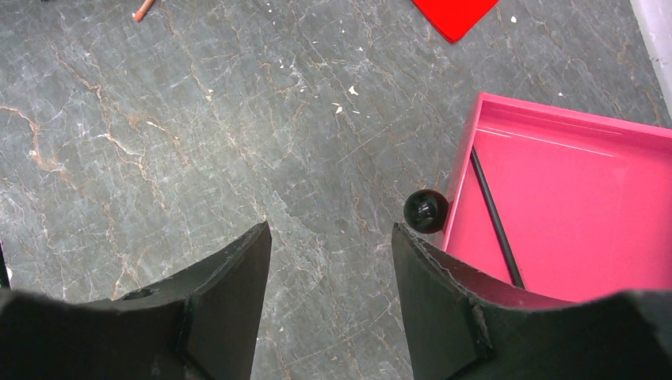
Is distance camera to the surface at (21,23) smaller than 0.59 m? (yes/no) Yes
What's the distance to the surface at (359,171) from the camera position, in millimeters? 344 mm
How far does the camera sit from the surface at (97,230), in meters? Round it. 0.31 m
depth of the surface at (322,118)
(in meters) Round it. 0.35 m
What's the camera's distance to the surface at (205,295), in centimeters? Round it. 7 cm
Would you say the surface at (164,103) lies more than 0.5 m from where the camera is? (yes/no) No
